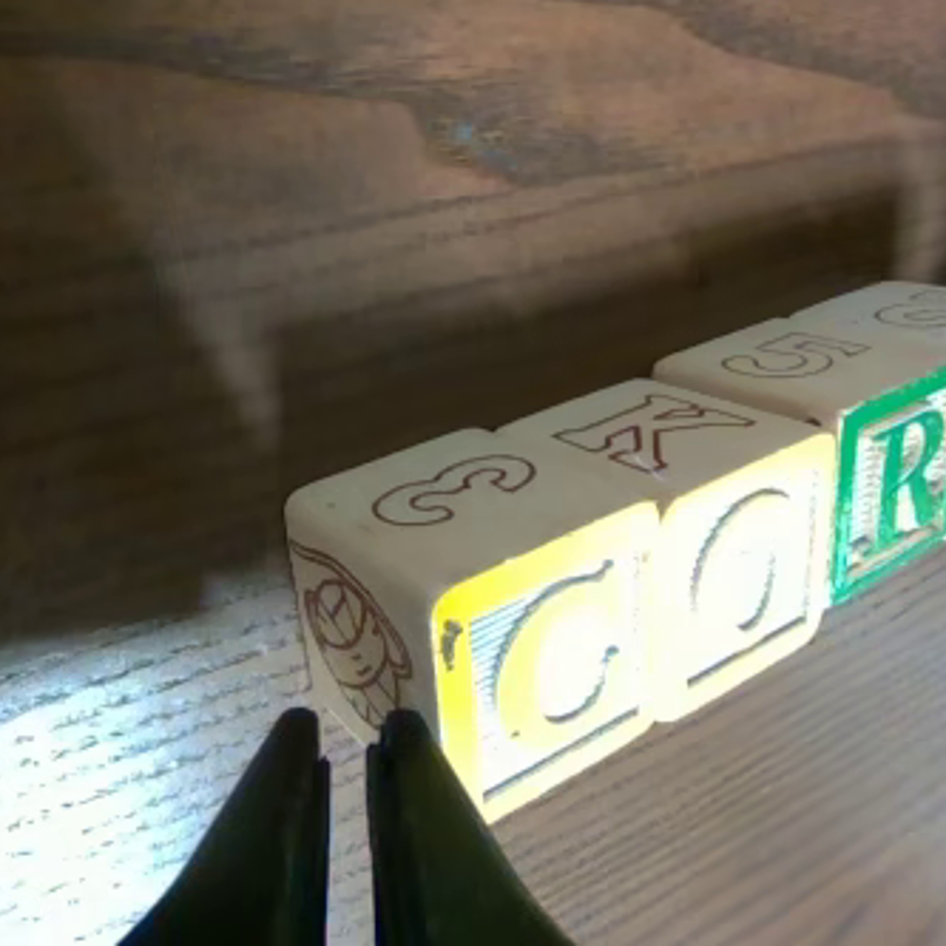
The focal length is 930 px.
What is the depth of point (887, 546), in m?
0.122
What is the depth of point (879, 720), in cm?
20.2
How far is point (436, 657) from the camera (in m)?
0.086
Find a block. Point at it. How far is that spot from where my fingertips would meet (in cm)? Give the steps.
Where the fingertips would meet: at (332, 762), depth ≈ 9.5 cm
Block: at (470, 549), depth ≈ 9.1 cm
Ahead = object depth - fingertip depth = 9.1 - 9.5 = -0.4 cm
Right of the fingertips ≈ 1.4 cm
Down from the fingertips ≈ -2.2 cm
Straight-line distance = √(ahead² + right² + down²) = √((-0.4)² + 1.4² + (-2.2)²) = 2.6 cm
